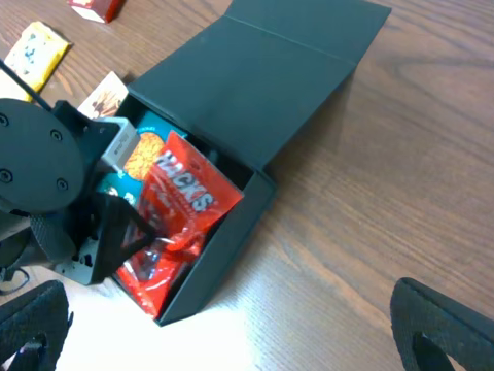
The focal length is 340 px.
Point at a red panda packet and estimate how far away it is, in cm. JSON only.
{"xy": [189, 195], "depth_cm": 32.4}
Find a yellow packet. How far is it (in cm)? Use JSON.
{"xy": [34, 57], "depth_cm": 57.1}
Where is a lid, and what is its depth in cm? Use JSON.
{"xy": [244, 82], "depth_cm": 38.2}
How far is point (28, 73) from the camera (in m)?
0.575
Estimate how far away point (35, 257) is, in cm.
22.8
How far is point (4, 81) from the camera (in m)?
0.611
